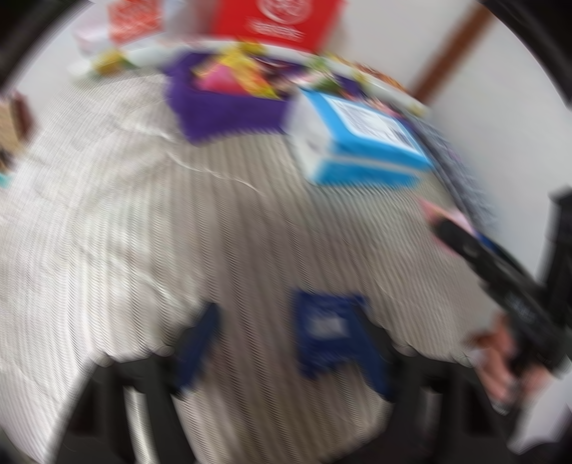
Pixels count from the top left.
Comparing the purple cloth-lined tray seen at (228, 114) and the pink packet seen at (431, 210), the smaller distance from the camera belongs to the pink packet.
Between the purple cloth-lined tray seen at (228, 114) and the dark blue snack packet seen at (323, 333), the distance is 0.199 m.
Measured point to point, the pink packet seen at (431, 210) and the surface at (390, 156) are 0.067 m apart.
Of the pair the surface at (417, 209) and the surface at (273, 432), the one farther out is the surface at (417, 209).
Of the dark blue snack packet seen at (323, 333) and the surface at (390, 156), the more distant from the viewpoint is the surface at (390, 156).
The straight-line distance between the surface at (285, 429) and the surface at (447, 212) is 0.354 m.
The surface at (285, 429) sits 0.097 m from the camera.
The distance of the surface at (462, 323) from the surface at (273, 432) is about 0.234 m.
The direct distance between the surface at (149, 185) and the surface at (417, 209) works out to 0.281 m.
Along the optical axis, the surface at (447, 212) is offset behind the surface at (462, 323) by 0.091 m.
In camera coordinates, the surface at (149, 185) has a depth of 0.141 m.
